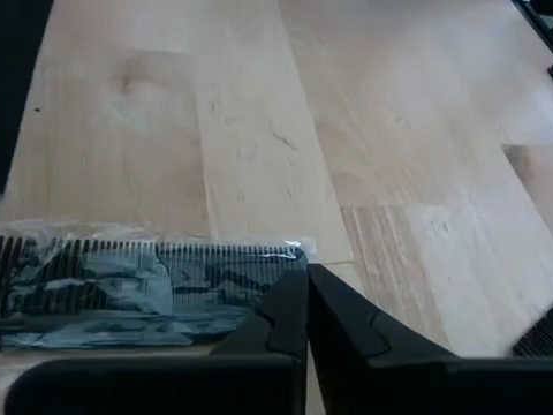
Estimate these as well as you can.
(1) Which one is farther, camera-wise: point x=168, y=378 or point x=283, y=346?
Solution: Point x=283, y=346 lies farther out.
(2) Which one's further back, point x=311, y=299 or point x=431, y=371?
Solution: I think point x=311, y=299.
(3) Depth estimate for point x=355, y=306, please. A rough figure will do.
Solution: 0.08 m, roughly.
(4) From where this photo was taken, how far away is point x=273, y=295? A rough figure will do.
Solution: Its depth is about 0.08 m.
(5) From this vantage point, how far off is point x=326, y=296? A rough figure will do.
Solution: I'd say 0.08 m.
(6) Q: distance between point x=431, y=371 and point x=283, y=346? A rough figure will do.
Solution: I get 0.03 m.
(7) how far is point x=168, y=378 from point x=273, y=295 in real life
A rough figure will do.
Solution: ~0.05 m
